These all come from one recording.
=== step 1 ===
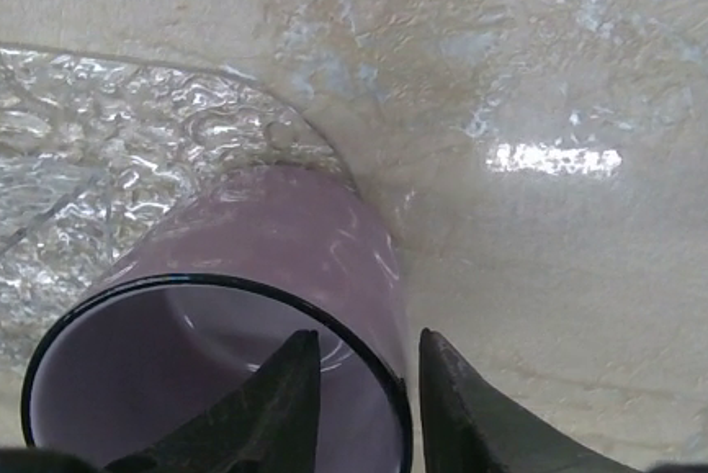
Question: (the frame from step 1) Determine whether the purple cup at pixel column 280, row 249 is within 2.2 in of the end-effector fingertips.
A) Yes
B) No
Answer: A)

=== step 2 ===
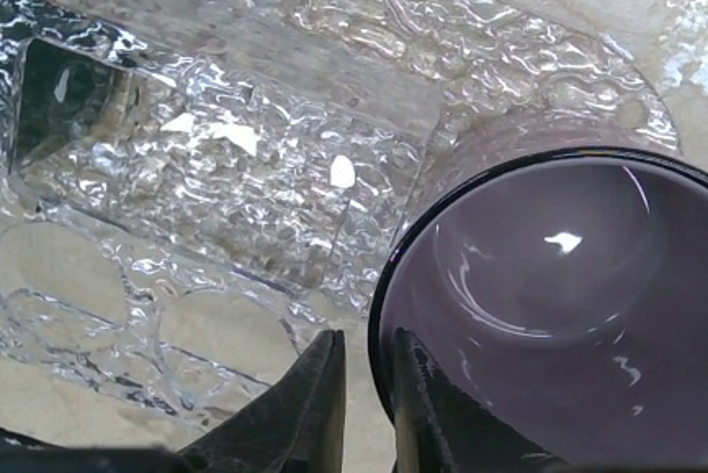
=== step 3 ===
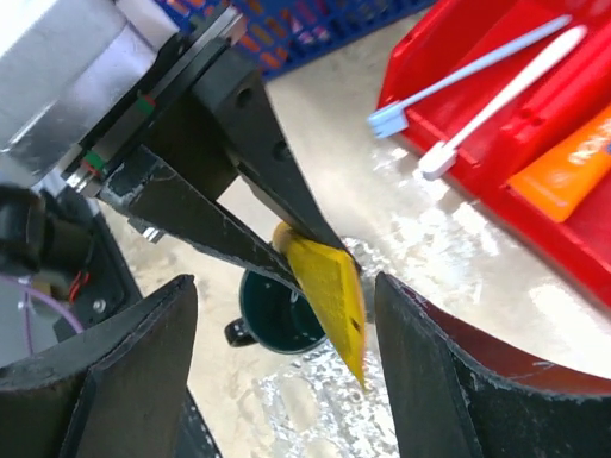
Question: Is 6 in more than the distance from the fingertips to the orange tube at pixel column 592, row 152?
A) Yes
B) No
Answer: B)

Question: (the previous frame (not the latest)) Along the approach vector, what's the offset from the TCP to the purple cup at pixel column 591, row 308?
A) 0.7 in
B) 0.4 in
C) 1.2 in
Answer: C)

